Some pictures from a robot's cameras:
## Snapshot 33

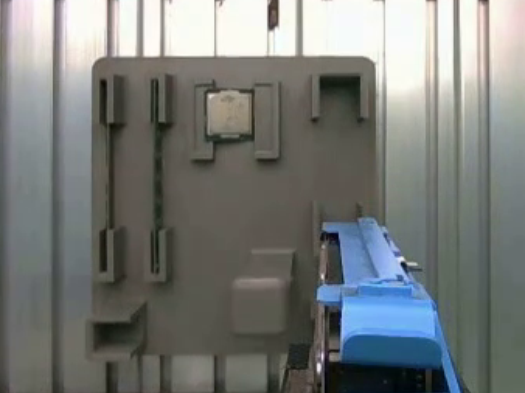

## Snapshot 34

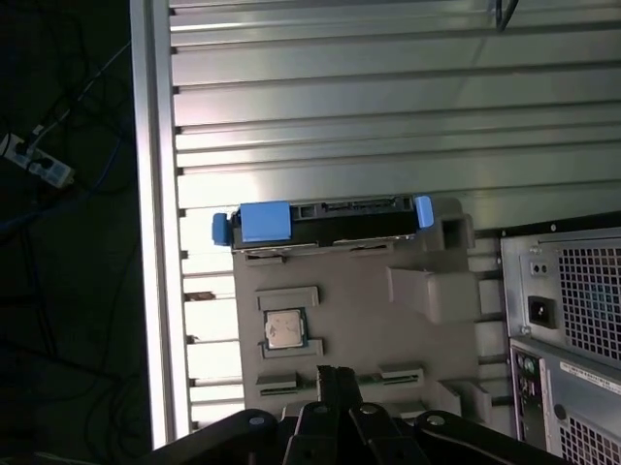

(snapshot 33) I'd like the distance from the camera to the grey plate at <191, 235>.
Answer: Depth: 448 millimeters.
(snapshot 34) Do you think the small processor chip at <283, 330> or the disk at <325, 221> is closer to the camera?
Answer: The disk is nearer.
